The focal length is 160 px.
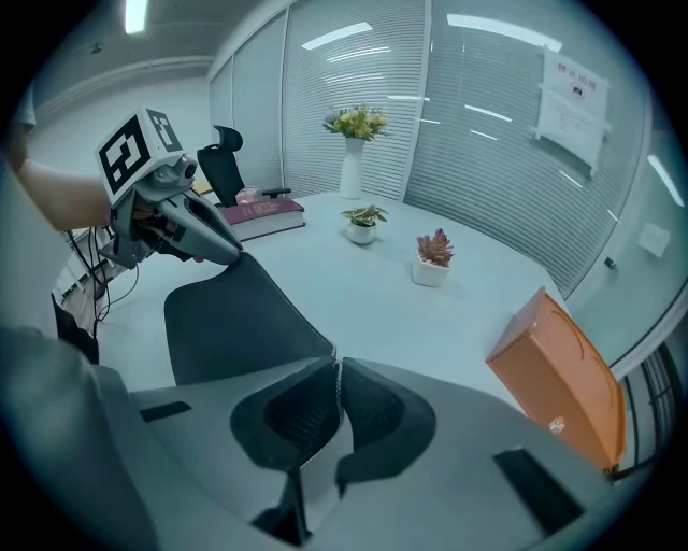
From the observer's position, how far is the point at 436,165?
2.077 ft

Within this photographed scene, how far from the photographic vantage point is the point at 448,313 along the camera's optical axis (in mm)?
212

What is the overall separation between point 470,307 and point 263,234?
1.425 ft

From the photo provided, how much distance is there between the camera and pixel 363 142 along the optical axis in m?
0.504

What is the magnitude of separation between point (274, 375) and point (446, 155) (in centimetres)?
97.2

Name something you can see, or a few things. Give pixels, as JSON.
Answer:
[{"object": "mat", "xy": [241, 319]}]

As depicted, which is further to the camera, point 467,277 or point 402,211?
point 402,211

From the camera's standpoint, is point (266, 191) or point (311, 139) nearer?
point (311, 139)

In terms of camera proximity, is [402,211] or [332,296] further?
[402,211]

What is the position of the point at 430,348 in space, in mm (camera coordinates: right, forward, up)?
(107, 171, -85)

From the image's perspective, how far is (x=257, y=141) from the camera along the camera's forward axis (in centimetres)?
125.5

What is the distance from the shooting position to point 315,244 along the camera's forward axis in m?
0.329

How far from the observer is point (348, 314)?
0.203 meters

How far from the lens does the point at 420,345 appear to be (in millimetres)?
173

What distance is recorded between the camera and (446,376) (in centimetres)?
14.4

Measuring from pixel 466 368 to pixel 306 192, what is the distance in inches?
55.32

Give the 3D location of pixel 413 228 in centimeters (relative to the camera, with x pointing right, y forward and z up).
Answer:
(21.2, 44.2, 14.3)

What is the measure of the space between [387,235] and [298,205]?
0.238 meters
